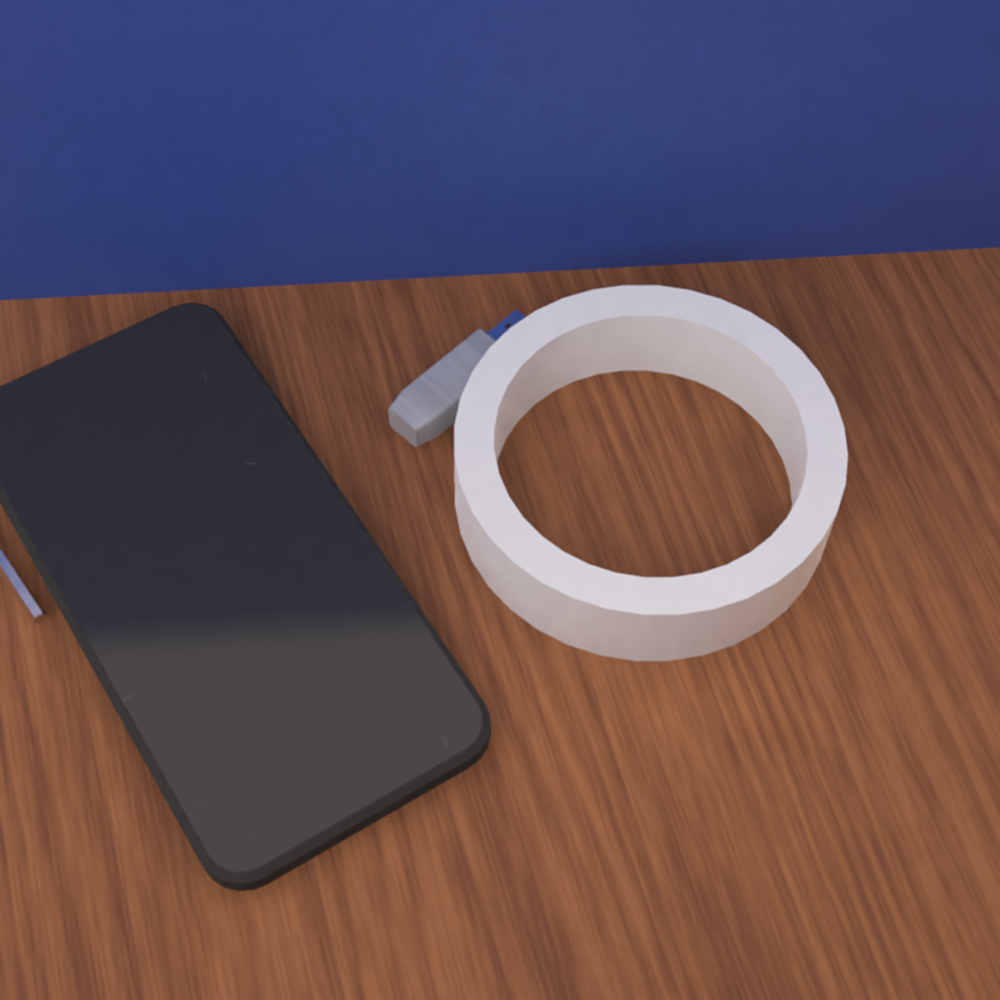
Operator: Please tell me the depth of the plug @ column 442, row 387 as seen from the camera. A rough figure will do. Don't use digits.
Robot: forty-four centimetres
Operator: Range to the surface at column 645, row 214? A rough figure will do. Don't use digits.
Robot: forty-six centimetres
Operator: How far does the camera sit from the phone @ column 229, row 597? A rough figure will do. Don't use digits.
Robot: forty-one centimetres
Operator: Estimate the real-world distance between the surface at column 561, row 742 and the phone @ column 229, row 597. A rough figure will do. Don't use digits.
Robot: nine centimetres
